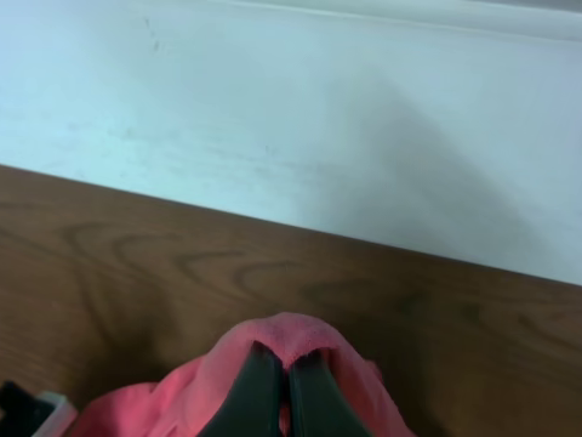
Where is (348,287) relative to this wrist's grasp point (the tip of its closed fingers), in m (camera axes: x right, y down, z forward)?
(0.087, 0.066, 0.484)

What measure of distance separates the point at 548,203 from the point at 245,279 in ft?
1.325

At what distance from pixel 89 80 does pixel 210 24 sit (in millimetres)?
201

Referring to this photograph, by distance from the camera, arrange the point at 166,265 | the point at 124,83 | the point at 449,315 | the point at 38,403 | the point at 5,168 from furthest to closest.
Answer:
the point at 5,168, the point at 166,265, the point at 449,315, the point at 124,83, the point at 38,403

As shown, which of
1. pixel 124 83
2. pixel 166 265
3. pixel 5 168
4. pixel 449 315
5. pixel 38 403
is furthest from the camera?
pixel 5 168

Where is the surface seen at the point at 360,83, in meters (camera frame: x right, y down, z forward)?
(0.070, -0.137, 0.399)

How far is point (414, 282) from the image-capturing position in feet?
1.916

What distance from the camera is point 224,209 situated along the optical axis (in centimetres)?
64.7

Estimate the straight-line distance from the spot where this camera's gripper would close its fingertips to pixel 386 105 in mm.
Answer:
366

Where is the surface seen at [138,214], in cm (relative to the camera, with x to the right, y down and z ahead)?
(-25.4, -0.7, 64.9)

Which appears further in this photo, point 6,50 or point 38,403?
point 6,50

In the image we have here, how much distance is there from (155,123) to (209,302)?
0.259 meters

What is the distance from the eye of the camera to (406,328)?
54.4 cm

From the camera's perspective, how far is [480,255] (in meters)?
0.581

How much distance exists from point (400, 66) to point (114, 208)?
50.8 cm

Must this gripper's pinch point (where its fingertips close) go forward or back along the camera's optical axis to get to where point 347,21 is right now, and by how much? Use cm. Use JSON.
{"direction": "forward", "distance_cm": 25.6}

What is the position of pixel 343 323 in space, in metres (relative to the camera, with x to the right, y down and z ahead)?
(0.073, 0.145, 0.548)

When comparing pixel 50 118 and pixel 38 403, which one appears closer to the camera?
pixel 38 403

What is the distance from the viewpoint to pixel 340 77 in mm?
398

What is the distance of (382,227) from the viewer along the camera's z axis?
1.916ft

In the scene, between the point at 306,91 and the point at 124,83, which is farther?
the point at 124,83

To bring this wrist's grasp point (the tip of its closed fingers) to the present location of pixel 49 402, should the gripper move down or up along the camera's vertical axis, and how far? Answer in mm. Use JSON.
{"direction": "down", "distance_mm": 136}

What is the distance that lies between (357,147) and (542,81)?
0.190 m

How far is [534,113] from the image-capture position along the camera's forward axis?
1.247 feet

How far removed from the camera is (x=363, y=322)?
549mm

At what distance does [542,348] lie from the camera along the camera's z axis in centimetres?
53.0

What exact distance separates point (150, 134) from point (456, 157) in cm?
39.4
